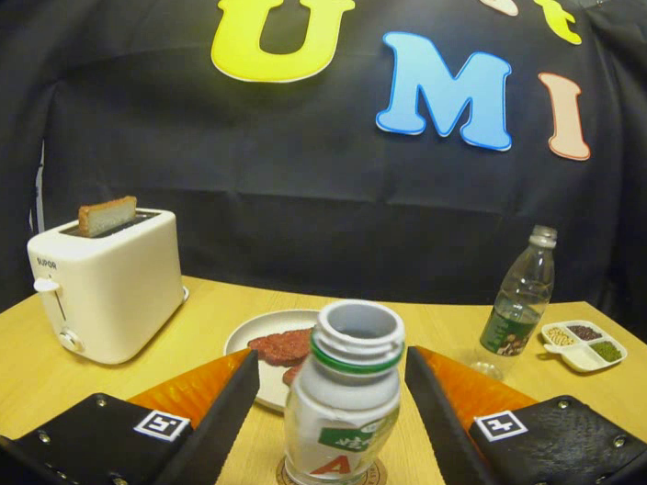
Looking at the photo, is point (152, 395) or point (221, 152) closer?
point (152, 395)

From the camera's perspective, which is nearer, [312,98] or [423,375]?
[423,375]

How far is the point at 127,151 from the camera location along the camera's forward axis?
21.59 inches

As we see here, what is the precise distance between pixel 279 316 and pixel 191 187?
1.222 ft

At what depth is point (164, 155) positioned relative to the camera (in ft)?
1.834

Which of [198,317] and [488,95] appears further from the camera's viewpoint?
[488,95]

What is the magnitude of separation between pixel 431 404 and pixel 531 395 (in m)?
0.308

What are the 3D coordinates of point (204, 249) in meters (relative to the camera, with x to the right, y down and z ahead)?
(-0.258, 0.018, 0.618)

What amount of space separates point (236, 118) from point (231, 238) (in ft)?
0.937

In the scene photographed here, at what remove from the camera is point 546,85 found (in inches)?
20.91

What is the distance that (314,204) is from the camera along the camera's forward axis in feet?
1.978

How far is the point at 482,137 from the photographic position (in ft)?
1.889

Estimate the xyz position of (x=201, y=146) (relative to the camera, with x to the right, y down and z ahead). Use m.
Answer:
(-0.255, -0.226, 0.560)

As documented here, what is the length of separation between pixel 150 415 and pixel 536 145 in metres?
0.844

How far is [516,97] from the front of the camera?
54.7cm

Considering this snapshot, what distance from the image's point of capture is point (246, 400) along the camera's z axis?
0.378 ft

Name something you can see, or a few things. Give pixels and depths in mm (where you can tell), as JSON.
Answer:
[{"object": "white plate", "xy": [258, 339], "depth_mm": 364}, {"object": "clear capped bottle", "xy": [519, 298]}, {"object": "white toaster", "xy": [107, 284], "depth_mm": 253}, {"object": "wooden table", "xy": [19, 371]}, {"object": "small open-necked bottle", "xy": [343, 408]}, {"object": "small divided dish", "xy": [583, 344], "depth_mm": 322}]

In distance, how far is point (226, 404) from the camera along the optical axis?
9.3 cm
